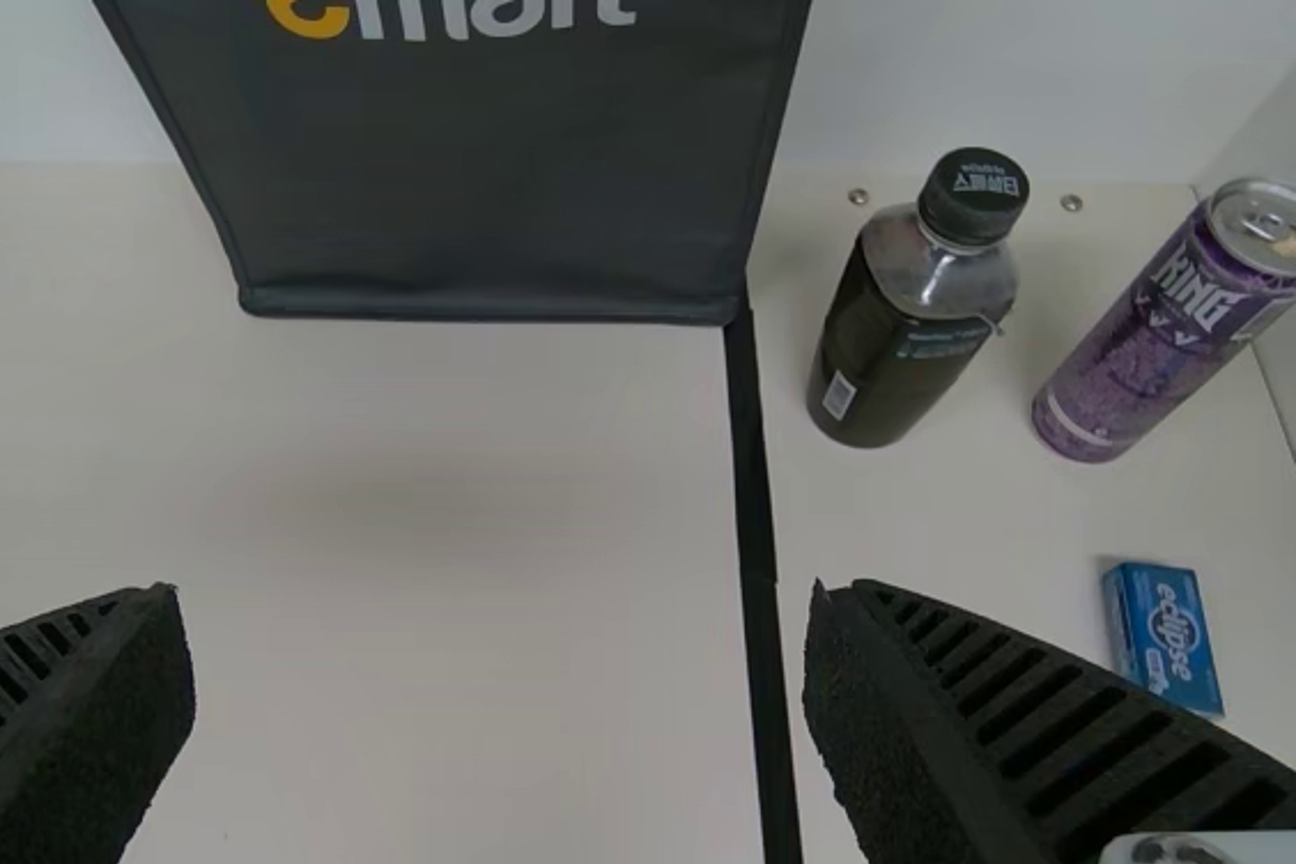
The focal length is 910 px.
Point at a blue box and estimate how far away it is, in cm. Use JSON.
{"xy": [1166, 635], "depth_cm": 44.3}
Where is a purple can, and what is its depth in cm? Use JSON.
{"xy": [1170, 320], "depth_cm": 40.8}
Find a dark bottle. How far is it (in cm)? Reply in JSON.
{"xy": [918, 311], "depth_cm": 39.9}
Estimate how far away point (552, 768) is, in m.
0.431
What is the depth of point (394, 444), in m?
0.505
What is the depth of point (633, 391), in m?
0.522
